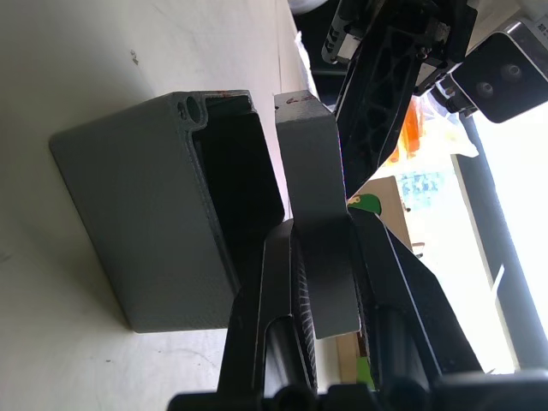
[INFO] the spot at (x=450, y=37) vs the spot at (x=29, y=271) depth delta: 5.4 centimetres.
[INFO] depth of the spot at (x=16, y=225): 8.0 centimetres.
[INFO] closest between the spot at (x=415, y=286) and the spot at (x=102, y=120): The spot at (x=415, y=286).
